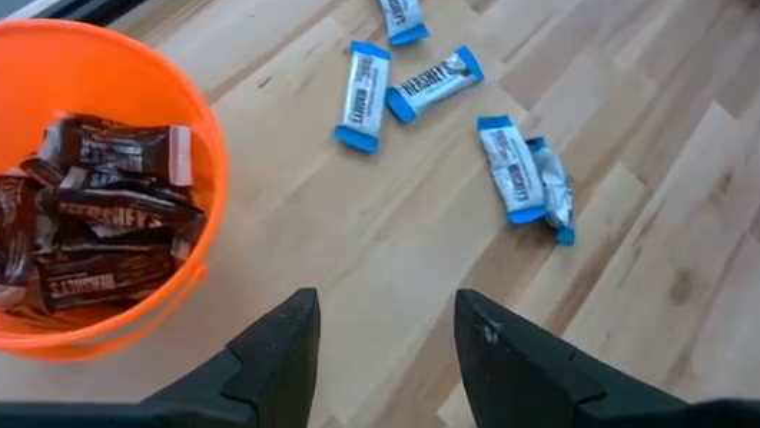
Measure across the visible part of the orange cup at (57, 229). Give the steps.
Real size ~ 15.2 cm
Edge pixels: (57, 20), (57, 358)
Apparent size = 358 - 20 = 338 px
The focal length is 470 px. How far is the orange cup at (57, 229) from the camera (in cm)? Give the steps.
Distance from the camera = focal length * real size / apparent size = 470 * 15.2 / 338 = 21.1 cm
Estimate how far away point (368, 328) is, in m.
0.32
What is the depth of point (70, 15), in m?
0.32
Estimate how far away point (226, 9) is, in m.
0.36
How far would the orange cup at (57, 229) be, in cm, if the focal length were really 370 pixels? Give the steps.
Distance from the camera = focal length * real size / apparent size = 370 * 15.2 / 338 = 16.6 cm
